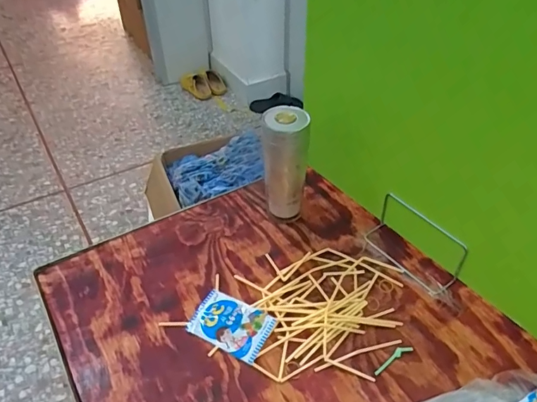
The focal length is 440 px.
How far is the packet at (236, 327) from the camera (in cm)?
59.0
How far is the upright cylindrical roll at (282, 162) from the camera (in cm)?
68.9
